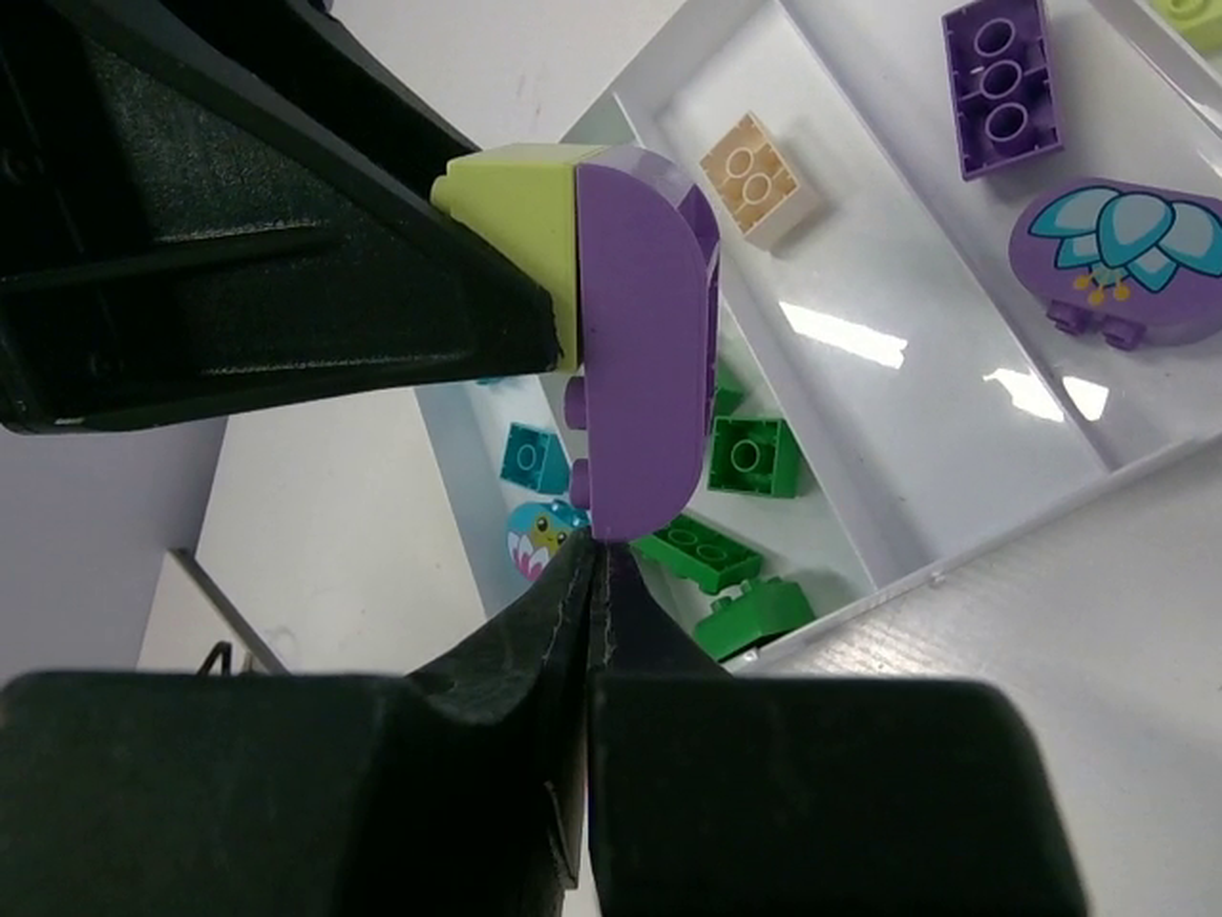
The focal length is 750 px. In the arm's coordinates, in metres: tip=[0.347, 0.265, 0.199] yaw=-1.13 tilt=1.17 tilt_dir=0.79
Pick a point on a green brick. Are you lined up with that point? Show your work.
Green brick: pixel (770, 610)
Where the gripper would land if lowered vertically: (912, 563)
Offset right in the picture ≈ -0.043 m
Offset up in the picture ≈ -0.018 m
Picture right, in the arm's axes = (cos(yaw), sin(yaw)) = (cos(-1.13), sin(-1.13)) = (0.427, -0.904)
Picture up, in the arm's axes = (-sin(yaw), cos(yaw)) = (0.904, 0.427)
Move = offset right * picture right + offset up * picture up = -0.043 * (0.427, -0.904) + (-0.018) * (0.904, 0.427) = (-0.035, 0.031) m
Target = tip + move = (0.347, 0.265) + (-0.035, 0.031) = (0.312, 0.296) m
Length of the move = sqrt((-0.035)^2 + 0.031^2) = 0.047 m
Lined up (within 0.02 m)? 0.047 >= 0.02, so no
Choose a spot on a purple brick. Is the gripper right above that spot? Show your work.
Purple brick: pixel (999, 58)
Where the gripper would land if lowered vertically: (912, 563)
Offset right in the picture ≈ 0.051 m
Offset up in the picture ≈ 0.169 m
Picture right, in the arm's axes = (cos(yaw), sin(yaw)) = (cos(-1.13), sin(-1.13)) = (0.427, -0.904)
Picture up, in the arm's axes = (-sin(yaw), cos(yaw)) = (0.904, 0.427)
Move = offset right * picture right + offset up * picture up = 0.051 * (0.427, -0.904) + 0.169 * (0.904, 0.427) = (0.175, 0.026) m
Target = tip + move = (0.347, 0.265) + (0.175, 0.026) = (0.522, 0.291) m
Length of the move = sqrt(0.175^2 + 0.026^2) = 0.177 m
Lined up (within 0.02 m)? 0.177 >= 0.02, so no
